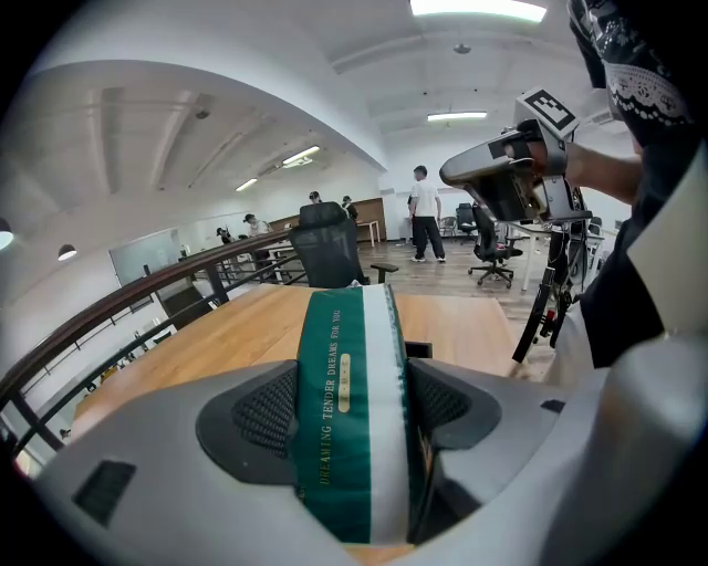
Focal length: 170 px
sensor-to-spot at pixel [485, 306] distance: 38 cm.
the spot at pixel [225, 338] depth value: 40 cm.
the spot at pixel [302, 236] z-depth: 112 cm.
